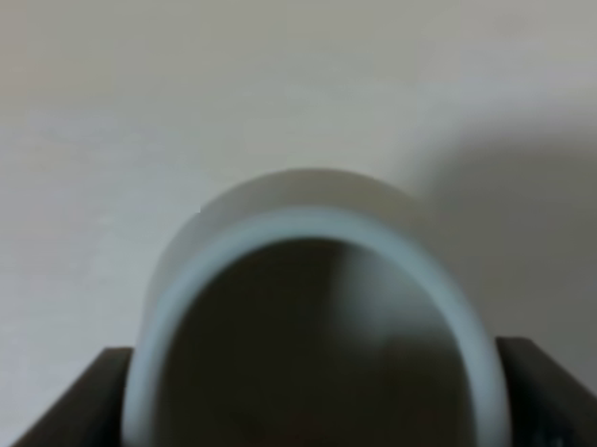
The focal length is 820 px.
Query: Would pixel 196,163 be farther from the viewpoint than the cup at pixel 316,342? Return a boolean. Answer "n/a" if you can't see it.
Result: True
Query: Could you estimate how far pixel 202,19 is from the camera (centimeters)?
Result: About 18.0 cm.
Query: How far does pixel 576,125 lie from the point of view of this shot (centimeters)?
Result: About 18.4 cm.
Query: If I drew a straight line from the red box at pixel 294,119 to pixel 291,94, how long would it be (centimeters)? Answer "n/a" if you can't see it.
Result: n/a
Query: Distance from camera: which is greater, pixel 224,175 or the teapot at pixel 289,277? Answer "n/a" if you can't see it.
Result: n/a
